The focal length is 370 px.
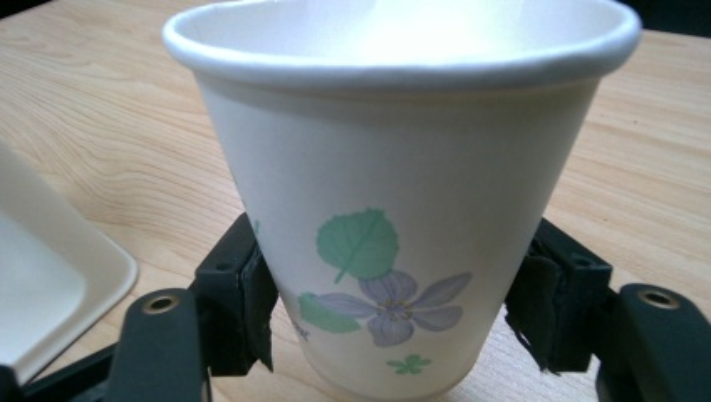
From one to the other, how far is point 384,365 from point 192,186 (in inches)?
6.74

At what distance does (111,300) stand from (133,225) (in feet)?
0.153

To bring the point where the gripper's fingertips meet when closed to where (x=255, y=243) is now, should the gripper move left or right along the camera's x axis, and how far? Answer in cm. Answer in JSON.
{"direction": "left", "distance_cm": 3.1}

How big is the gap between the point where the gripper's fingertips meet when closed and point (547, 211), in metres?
0.108

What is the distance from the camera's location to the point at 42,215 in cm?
12.8

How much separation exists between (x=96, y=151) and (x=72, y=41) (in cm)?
21.2

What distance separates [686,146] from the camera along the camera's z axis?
201mm

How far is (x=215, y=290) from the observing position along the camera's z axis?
0.069 metres

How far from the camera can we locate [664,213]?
0.565 feet

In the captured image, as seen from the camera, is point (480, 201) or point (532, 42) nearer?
point (480, 201)

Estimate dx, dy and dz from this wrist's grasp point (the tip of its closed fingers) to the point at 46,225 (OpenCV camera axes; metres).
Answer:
(-0.119, 0.002, 0.017)

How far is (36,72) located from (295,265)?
0.397m

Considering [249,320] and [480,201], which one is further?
[249,320]

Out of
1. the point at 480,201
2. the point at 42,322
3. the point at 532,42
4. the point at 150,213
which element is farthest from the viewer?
the point at 150,213

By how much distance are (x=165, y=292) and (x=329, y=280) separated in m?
0.032

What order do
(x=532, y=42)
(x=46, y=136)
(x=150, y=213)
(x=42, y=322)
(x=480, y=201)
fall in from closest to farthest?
(x=480, y=201) → (x=532, y=42) → (x=42, y=322) → (x=150, y=213) → (x=46, y=136)

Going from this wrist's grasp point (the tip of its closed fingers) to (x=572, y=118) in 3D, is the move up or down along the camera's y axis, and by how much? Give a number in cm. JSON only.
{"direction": "up", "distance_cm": 1.7}

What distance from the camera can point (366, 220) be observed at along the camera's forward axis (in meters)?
0.050

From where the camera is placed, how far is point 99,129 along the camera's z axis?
25.5 centimetres

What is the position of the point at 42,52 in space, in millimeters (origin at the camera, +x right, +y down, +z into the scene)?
(-300, -142, 348)

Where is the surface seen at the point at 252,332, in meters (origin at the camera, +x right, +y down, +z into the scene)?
(-0.021, 0.026, 0.073)

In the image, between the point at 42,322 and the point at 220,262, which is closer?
the point at 220,262

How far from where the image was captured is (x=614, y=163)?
19.6 centimetres

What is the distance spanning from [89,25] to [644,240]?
1.686 ft

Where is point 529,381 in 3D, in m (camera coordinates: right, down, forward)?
(0.062, 0.065, 0.129)

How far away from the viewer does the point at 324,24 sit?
8.5 cm

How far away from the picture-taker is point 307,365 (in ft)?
0.452
